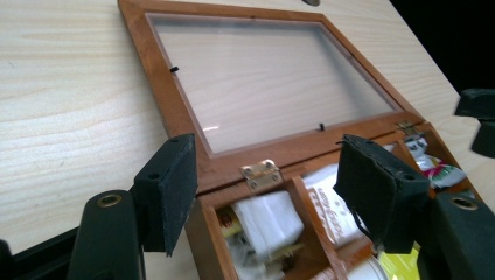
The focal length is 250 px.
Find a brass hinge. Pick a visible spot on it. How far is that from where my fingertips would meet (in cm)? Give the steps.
Where the fingertips would meet: pixel (269, 156), depth ~ 11.4 cm
Brass hinge: pixel (260, 174), depth ~ 15.7 cm
Ahead = object depth - fingertip depth = 15.7 - 11.4 = 4.3 cm
Right of the fingertips ~ -0.1 cm
Down from the fingertips ~ 1.4 cm
Total distance = sqrt(ahead**2 + right**2 + down**2) = sqrt(4.3**2 + (-0.1)**2 + 1.4**2) = 4.5 cm
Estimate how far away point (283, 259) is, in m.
0.17
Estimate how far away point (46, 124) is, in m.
0.17
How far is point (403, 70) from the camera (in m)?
0.41
